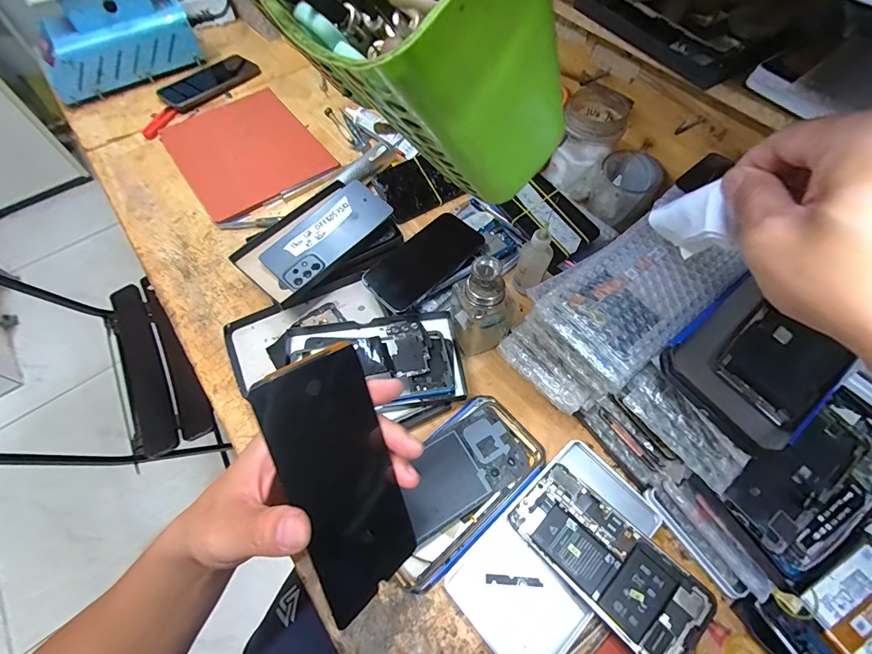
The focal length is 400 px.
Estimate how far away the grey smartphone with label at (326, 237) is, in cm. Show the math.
Edge pixels: (274, 276), (375, 194)
Real size across the line of sight ~ 16.0 cm
Size in the image = sqrt((375 - 274)**2 + (276 - 194)**2) = 130 px
Depth = focal length * real size / size in the image = 400 * 16.0 / 130 = 49.2 cm
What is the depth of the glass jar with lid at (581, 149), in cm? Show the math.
Edge pixels: (611, 88), (560, 191)
Real size across the line of sight ~ 15.0 cm
Size in the image = sqrt((611 - 560)**2 + (191 - 88)**2) = 115 px
Depth = focal length * real size / size in the image = 400 * 15.0 / 115 = 52.2 cm
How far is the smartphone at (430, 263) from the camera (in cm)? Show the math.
Edge pixels: (377, 300), (470, 226)
Real size across the line of sight ~ 14.3 cm
Size in the image = sqrt((470 - 377)**2 + (300 - 226)**2) = 119 px
Depth = focal length * real size / size in the image = 400 * 14.3 / 119 = 48.1 cm
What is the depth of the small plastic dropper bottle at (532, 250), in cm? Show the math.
Edge pixels: (550, 215), (523, 294)
Real size across the line of sight ~ 9.3 cm
Size in the image = sqrt((550 - 523)**2 + (294 - 215)**2) = 83 px
Depth = focal length * real size / size in the image = 400 * 9.3 / 83 = 44.8 cm
